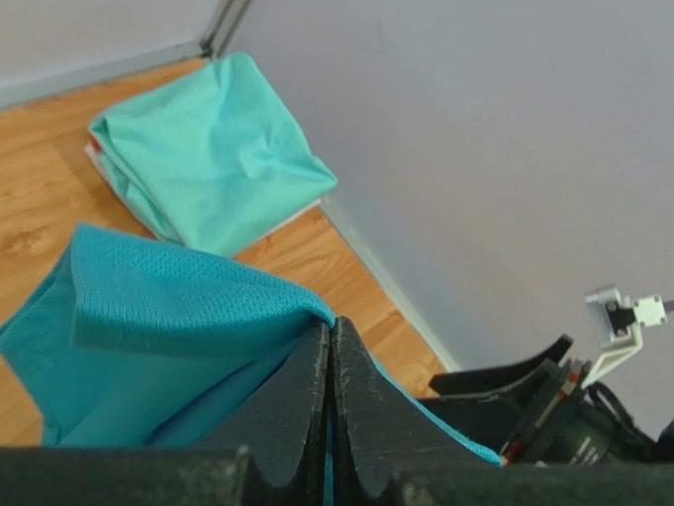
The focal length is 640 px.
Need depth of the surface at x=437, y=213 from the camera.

Depth: 82.3 cm.

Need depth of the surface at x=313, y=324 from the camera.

Depth: 13.6 cm.

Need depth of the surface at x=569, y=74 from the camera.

Depth: 65.7 cm.

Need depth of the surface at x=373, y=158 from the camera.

Depth: 85.1 cm.

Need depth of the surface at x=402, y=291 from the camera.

Depth: 87.9 cm.

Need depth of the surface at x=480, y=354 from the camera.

Depth: 86.7 cm.

